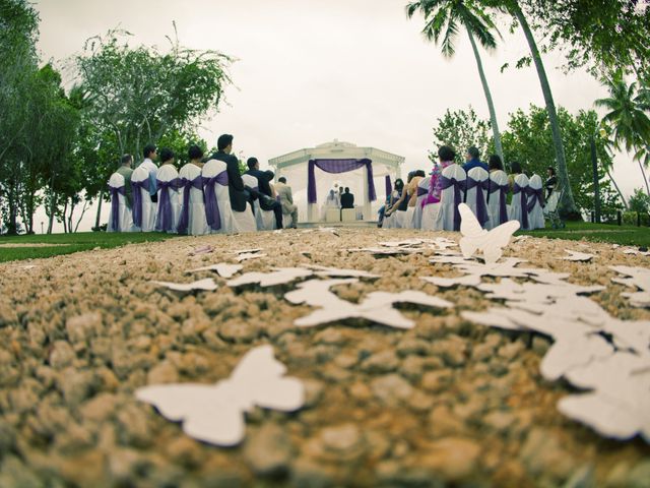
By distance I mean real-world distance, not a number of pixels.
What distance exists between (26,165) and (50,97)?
3.24 m

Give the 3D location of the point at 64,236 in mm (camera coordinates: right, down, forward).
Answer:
(-4762, -139, 8875)

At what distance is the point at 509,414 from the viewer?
0.88 metres

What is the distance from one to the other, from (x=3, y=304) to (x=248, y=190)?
6.91 metres

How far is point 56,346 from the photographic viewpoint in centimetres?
131

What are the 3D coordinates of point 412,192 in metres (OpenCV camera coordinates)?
(1.80, -1.05, 9.93)

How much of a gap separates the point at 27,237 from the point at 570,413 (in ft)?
36.1

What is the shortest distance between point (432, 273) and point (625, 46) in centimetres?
733

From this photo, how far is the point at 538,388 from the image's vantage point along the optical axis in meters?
0.99

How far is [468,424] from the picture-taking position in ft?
2.81

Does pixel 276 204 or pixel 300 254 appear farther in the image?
pixel 276 204

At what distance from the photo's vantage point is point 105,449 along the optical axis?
2.58 feet

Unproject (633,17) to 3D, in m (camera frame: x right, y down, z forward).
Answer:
(3.94, -2.89, 6.20)

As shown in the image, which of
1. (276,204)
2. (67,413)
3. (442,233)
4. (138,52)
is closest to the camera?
(67,413)

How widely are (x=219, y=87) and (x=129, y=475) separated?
19748 mm

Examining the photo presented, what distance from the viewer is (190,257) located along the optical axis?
302 centimetres

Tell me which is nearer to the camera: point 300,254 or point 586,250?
point 300,254

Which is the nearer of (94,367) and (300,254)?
(94,367)

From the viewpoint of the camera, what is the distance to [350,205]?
60.3 ft

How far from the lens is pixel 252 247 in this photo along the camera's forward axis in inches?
152

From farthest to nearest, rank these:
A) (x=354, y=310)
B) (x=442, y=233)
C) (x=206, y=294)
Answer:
(x=442, y=233), (x=206, y=294), (x=354, y=310)

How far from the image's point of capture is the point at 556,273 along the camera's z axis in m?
2.10

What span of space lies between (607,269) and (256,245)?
2621 mm
